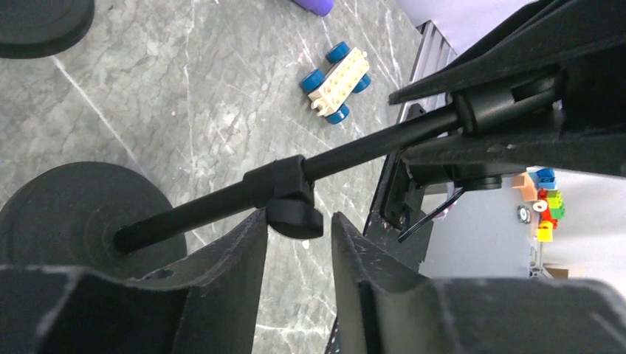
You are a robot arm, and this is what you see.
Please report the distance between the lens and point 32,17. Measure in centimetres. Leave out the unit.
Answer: 21
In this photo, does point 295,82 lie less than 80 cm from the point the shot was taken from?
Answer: Yes
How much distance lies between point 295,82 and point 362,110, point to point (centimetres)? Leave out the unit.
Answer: 11
